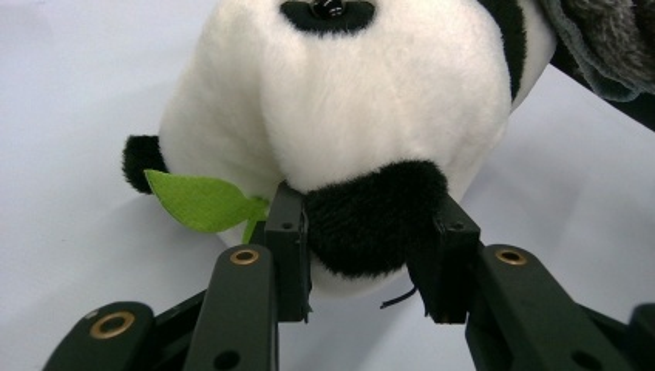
Give the depth of point column 23, row 296 relative to the camera. I need it in inches. Round it. Write numbers in words.
Answer:
five inches
Range to point column 570, row 110 in inches? Round it. Write numbers in words.
Answer:
fourteen inches
Is point column 382, row 333 or is point column 430, row 57 the farther one from the camera?
Answer:
point column 382, row 333
